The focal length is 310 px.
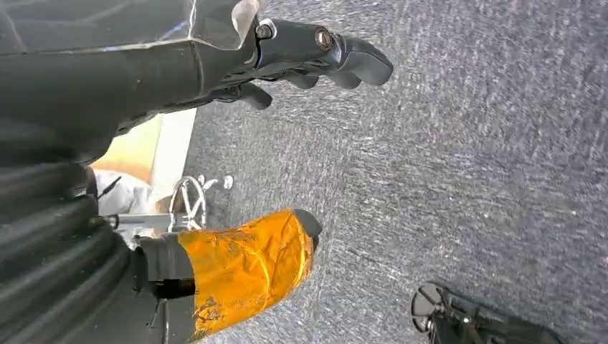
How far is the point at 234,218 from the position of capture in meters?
0.90

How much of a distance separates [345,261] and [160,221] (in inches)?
22.91

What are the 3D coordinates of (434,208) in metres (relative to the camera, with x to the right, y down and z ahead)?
(0.211, 0.058, 0.519)

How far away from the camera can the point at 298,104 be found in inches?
30.25

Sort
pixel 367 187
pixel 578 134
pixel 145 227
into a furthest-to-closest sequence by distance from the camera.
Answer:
pixel 145 227 > pixel 367 187 > pixel 578 134

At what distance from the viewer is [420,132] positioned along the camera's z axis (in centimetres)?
54.8

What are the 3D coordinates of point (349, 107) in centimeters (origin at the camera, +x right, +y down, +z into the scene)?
(8.6, -14.3, 66.2)

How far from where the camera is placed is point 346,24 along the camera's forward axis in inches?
27.18

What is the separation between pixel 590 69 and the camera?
39.7 cm

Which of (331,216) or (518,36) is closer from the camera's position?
(518,36)

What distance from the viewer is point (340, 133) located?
67.1 centimetres

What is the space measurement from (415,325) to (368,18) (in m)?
0.61

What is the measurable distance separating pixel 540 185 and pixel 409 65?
300mm

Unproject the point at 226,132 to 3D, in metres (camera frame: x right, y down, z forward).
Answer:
(-0.265, -0.132, 0.979)

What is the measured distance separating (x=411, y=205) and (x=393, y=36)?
333mm

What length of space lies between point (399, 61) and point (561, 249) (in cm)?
40.2

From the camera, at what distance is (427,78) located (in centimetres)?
54.7

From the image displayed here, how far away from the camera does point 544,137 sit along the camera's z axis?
423mm

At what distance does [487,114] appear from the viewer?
475 millimetres

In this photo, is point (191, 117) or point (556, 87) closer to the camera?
point (556, 87)

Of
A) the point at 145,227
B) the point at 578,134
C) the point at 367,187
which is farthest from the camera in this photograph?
the point at 145,227

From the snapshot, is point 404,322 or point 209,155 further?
point 209,155

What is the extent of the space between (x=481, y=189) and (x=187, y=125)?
1.02 meters
